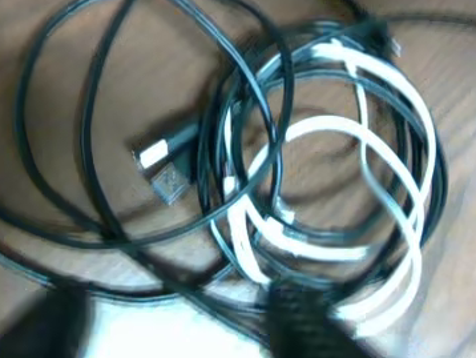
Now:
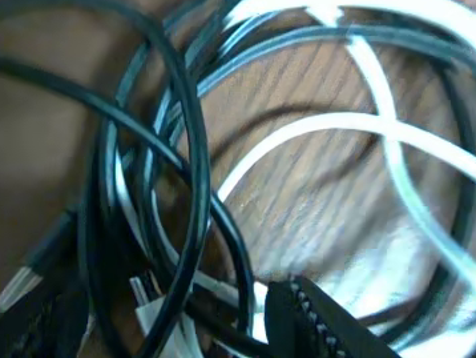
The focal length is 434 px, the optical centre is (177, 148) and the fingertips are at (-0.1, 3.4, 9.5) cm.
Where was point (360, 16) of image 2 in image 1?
[367, 75]
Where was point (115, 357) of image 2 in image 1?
[201, 205]
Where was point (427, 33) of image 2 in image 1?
[398, 98]
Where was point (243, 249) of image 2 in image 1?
[279, 176]
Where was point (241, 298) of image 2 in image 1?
[270, 194]
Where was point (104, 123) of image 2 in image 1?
[231, 80]
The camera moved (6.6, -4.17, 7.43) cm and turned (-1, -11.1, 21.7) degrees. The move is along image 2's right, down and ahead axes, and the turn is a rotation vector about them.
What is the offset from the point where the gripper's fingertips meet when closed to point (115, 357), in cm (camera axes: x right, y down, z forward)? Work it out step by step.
Same point in image 1: (201, 205)
Lens distortion: small
With the camera's turn undone = (201, 205) rotated by (1, 11.1, -21.7) degrees = (304, 170)
Disparity in x = 304 − 115 = 189 px
Pixels from centre = 304 − 177 = 127 px
Depth = (focal length × move right − pixels from centre × move ahead) / disparity = (434 × 6.6 − 127 × 7.43) / 189 = (2864.4 − 943.61) / 189 = 1920.79 / 189 = 10.2 cm
Right of the camera = (x − centre x) × depth / focal length = (115 − 177) × 10.2 / 434 = -1.5 cm
Down from the camera = (y − centre y) × depth / focal length = (357 − 148) × 10.2 / 434 = 4.9 cm
From the fingertips = (right, down, depth) − fingertips = (-1.5, 4.9, 10.2) − (-0.1, 3.4, 9.5) = (-1.4, 1.5, 0.7) cm
Between the fingers? maybe
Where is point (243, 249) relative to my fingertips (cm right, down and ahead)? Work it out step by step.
Same point in image 1: (279, 176)
Lens distortion: small
With the camera's turn undone = (279, 176) rotated by (1, 11.1, -21.7) degrees = (373, 111)
Disparity in y = 111 − 249 = -138 px
Pixels from centre = 111 − 148 = -37 px
Depth = (focal length × move down − pixels from centre × move ahead) / disparity = (434 × (-4.17) − (-37) × 7.43) / (-138) = (-1809.78 − (-274.91)) / (-138) = -1534.87 / (-138) = 11.1 cm
Right of the camera = (x − centre x) × depth / focal length = (243 − 177) × 11.1 / 434 = 1.7 cm
Down from the camera = (y − centre y) × depth / focal length = (249 − 148) × 11.1 / 434 = 2.6 cm
From the fingertips = (right, down, depth) − fingertips = (1.7, 2.6, 11.1) − (-0.1, 3.4, 9.5) = (1.8, -0.8, 1.6) cm
Between the fingers? no
